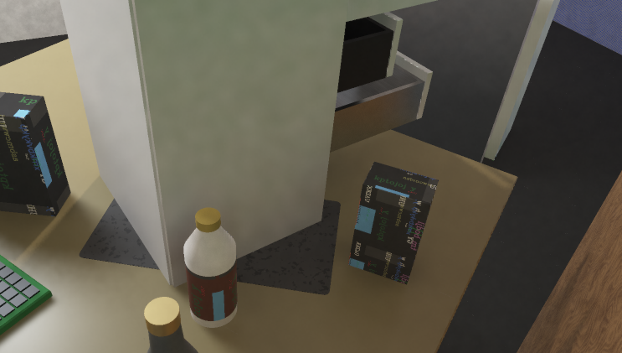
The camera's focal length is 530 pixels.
The real-world distance between the bottle at (211, 271) and the box at (391, 221) is approximately 25.9 cm.
The picture puts the bottle at (211, 271) at a depth of 64.7 cm.
The vector from the point at (241, 280) to the point at (526, 44) has a length of 173.9 cm.
In this image, the depth of the box at (391, 221) is roughly 74.4 cm.
Comparing how far the point at (345, 173) and the point at (241, 280) are from the camera, the nearer is the point at (241, 280).
Of the point at (494, 342) and the point at (170, 230), the lower depth value goes to the point at (170, 230).
The real-world distance between the point at (494, 342) and the point at (345, 173) is approximately 98.4 cm.
The camera sees the point at (526, 44) at a depth of 208.6 cm.
